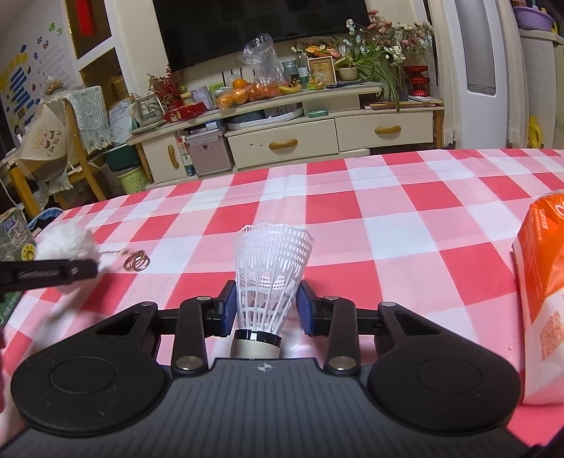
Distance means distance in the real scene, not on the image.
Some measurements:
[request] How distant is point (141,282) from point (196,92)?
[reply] ~1258 millimetres
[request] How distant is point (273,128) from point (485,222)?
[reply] ~1067 millimetres
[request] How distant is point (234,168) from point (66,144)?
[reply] ~1005 millimetres
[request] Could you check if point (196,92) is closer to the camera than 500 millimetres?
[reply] No
